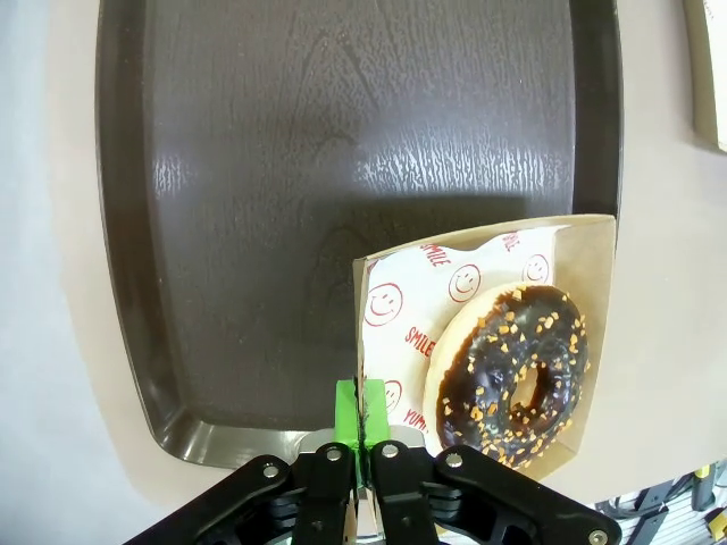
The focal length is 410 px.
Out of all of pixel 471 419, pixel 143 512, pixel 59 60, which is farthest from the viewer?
pixel 143 512

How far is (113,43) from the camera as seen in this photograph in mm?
171

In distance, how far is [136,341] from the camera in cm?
22.5

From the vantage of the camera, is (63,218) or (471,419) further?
(63,218)

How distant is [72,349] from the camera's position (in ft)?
0.83

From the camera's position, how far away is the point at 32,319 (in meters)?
0.24

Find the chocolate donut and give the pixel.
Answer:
(514, 374)

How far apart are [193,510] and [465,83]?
21.9 centimetres

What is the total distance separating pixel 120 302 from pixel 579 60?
0.30m

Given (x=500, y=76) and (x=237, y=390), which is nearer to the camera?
(x=500, y=76)

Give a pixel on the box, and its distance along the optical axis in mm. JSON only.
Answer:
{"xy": [591, 244], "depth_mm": 163}

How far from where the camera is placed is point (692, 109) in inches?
7.83

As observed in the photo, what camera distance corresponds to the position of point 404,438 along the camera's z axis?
113 mm

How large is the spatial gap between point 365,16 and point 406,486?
8.39 inches

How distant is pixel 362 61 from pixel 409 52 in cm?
2.5

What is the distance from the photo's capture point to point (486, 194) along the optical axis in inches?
8.54

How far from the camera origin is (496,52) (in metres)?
0.19

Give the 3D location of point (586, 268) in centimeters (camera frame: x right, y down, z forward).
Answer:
(10.1, -0.4, 16.7)

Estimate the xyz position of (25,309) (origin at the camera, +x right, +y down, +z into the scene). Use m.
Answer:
(-0.263, 0.025, 0.242)
